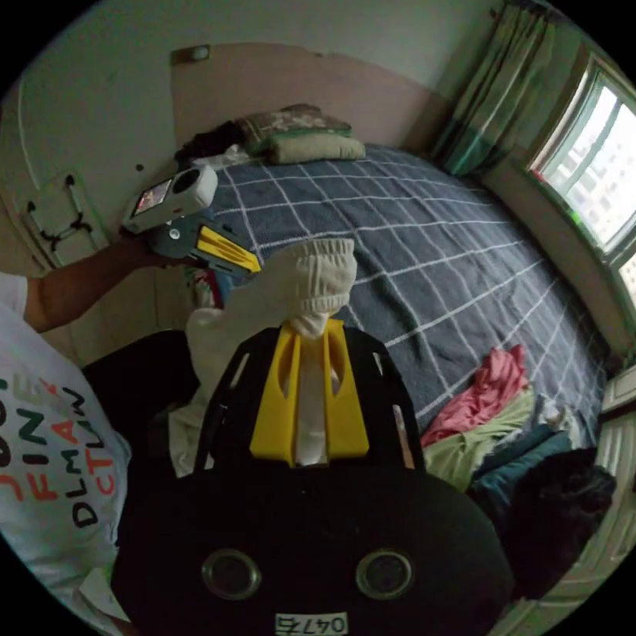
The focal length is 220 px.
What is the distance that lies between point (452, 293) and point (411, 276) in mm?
153

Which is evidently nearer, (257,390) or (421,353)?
(257,390)

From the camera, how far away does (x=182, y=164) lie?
2.350 ft

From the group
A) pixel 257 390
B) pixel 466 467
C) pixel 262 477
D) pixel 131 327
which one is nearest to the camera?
pixel 262 477

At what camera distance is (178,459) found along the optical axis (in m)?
0.294

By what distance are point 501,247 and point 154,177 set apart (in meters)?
1.835

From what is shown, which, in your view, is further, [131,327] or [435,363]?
[131,327]

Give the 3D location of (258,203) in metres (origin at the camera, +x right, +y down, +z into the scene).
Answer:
(-0.190, -0.363, 0.624)

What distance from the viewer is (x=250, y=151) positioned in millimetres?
747

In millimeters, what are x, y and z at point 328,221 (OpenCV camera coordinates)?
(30, -298, 639)

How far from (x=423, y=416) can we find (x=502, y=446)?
206 millimetres

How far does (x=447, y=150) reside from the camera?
3.769 ft

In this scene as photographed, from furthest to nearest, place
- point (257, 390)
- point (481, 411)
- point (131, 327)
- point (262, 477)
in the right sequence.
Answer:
point (131, 327) → point (481, 411) → point (257, 390) → point (262, 477)

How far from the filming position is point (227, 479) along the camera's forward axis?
4.5 cm

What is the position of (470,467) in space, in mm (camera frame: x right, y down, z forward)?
(259, 253, 262)

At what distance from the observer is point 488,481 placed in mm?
219

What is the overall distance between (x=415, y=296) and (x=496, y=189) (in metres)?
1.533

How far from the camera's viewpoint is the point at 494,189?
1.164m

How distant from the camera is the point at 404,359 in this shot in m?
0.476

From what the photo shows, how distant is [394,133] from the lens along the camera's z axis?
114.8 centimetres

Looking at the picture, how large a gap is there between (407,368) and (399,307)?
0.154 m

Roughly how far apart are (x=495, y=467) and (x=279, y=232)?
28.89 inches

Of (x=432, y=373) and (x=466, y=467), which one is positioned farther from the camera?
(x=432, y=373)
